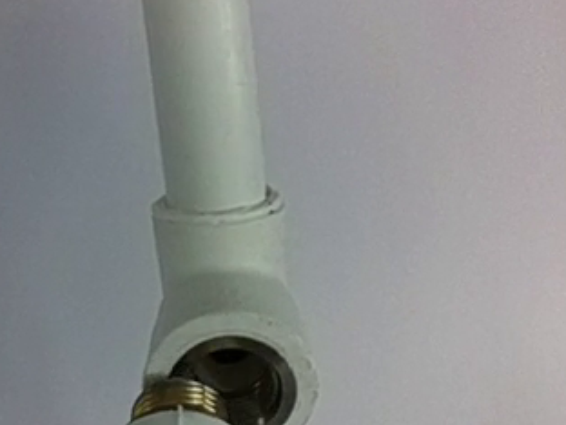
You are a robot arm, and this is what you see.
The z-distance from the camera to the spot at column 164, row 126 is 5.7 in.
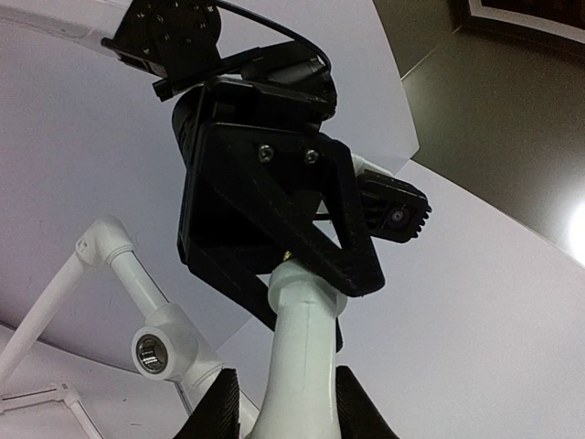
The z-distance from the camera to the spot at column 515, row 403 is 16.5 in.
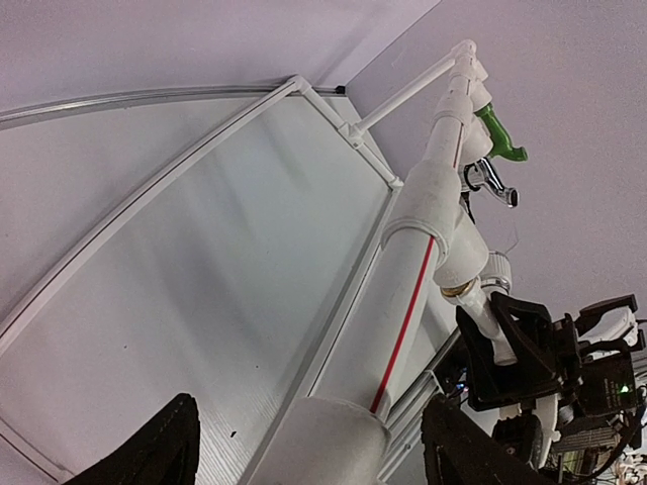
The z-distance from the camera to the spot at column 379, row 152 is 36.2 in.
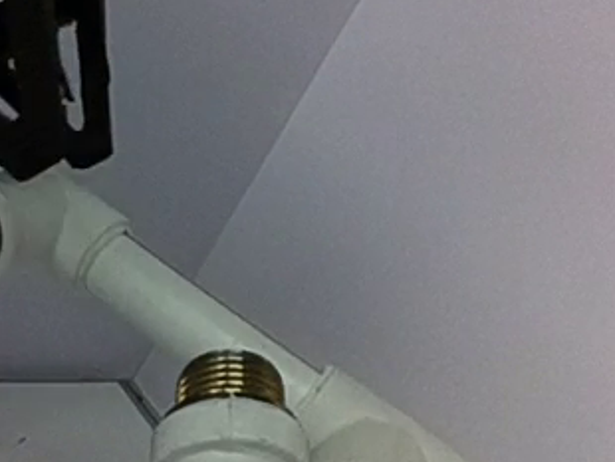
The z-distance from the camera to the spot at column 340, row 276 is 29.9 in.
